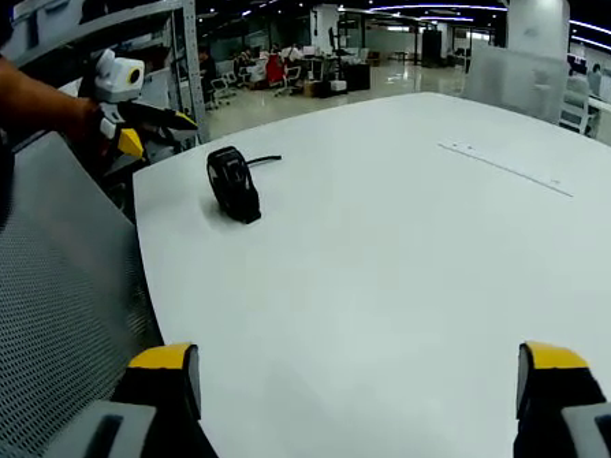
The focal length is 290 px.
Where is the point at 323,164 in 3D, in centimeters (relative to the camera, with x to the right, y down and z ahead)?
(3.0, -11.5, 51.0)

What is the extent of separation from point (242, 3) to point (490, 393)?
7.514 m

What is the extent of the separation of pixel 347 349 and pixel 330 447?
0.084 meters

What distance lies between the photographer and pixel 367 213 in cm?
36.8

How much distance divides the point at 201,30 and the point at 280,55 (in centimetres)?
241.9

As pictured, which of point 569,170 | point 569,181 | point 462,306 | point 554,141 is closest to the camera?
point 462,306

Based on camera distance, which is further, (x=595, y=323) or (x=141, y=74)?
(x=141, y=74)

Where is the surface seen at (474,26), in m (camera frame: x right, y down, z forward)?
(3.613, -4.623, 4.492)

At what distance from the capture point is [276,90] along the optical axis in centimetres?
519.3

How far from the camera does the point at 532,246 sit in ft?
0.885

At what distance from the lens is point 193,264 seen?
0.326 meters

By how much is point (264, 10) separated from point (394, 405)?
739.0 cm

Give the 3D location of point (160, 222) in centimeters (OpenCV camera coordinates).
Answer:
(-22.9, -0.7, 41.4)

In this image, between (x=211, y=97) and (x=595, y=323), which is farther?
(x=211, y=97)

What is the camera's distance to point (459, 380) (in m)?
0.175

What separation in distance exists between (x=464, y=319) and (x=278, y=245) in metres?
0.216

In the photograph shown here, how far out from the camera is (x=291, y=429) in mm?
169

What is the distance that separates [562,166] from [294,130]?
0.655 m

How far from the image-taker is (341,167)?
1.611ft

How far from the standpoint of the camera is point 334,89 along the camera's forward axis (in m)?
4.677

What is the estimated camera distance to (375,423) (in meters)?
0.164

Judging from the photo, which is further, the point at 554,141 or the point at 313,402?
the point at 554,141

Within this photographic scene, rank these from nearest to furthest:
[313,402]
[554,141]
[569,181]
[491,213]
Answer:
[313,402]
[491,213]
[569,181]
[554,141]
